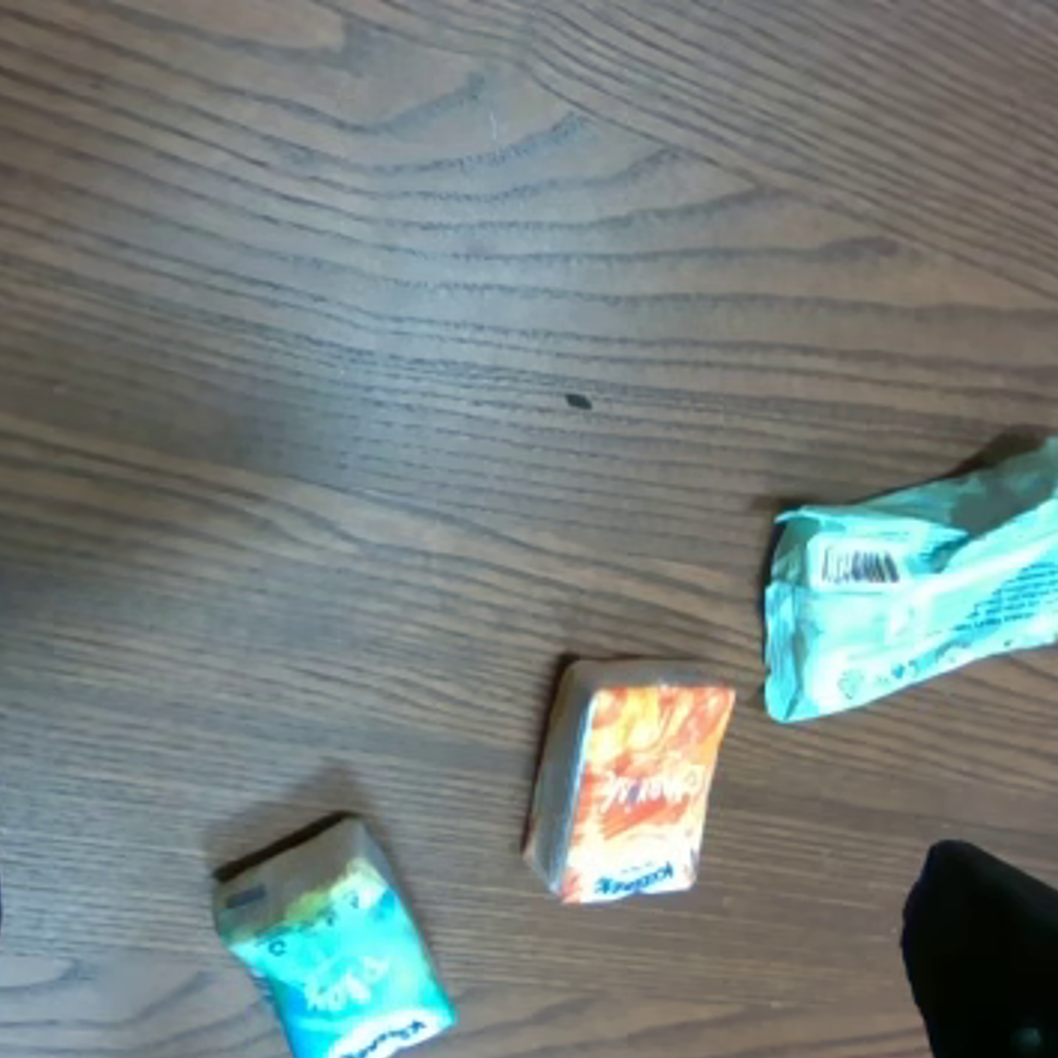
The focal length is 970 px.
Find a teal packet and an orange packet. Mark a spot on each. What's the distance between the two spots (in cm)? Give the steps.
Teal packet: at (951, 572), depth ≈ 30.9 cm
Orange packet: at (638, 718), depth ≈ 29.8 cm
Difference across the image ≈ 11.2 cm
Depth difference = 30.9 − 29.8 = 1.1 cm
Distance = √(difference across the image² + depth difference²) = √(11.2² + 1.1²) = 11.3 cm
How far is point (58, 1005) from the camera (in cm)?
29.9
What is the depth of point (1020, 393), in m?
0.336
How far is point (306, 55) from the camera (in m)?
0.249
